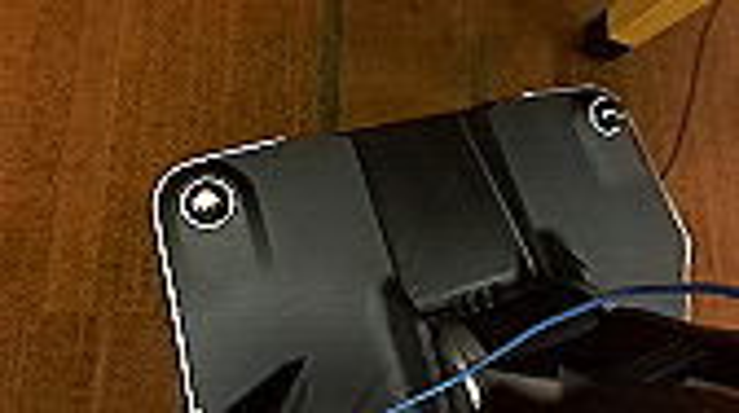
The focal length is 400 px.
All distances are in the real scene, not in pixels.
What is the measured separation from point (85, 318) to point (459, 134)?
62.5 centimetres

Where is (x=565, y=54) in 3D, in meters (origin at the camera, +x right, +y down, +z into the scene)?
(0.462, -0.359, 0.939)

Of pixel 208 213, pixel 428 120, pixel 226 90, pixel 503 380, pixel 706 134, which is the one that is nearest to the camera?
pixel 503 380

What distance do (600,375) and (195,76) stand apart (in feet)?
2.377

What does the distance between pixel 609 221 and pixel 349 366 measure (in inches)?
15.11

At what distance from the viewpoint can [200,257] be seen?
0.403 metres

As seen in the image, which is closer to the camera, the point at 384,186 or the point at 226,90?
the point at 384,186

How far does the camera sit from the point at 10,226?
1.994 feet

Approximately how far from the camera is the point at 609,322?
34.4 cm

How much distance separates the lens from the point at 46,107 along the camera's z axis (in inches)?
25.38

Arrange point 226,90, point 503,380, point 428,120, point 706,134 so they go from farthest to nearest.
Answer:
point 706,134, point 226,90, point 428,120, point 503,380

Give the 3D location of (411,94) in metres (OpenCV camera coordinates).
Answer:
(0.087, -0.233, 0.826)

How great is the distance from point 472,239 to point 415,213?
7.9cm

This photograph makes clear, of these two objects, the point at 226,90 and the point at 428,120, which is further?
the point at 226,90

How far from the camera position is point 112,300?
2.052 ft

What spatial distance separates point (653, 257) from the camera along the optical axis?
20.76 inches

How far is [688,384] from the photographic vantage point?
27.3 cm

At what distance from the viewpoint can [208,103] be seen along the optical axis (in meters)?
0.706

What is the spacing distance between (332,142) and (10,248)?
0.534 metres

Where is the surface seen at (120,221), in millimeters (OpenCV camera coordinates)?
(-404, 25, 649)

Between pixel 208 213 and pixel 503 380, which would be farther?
pixel 208 213

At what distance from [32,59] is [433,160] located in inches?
26.19

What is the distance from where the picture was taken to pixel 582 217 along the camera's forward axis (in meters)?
0.514
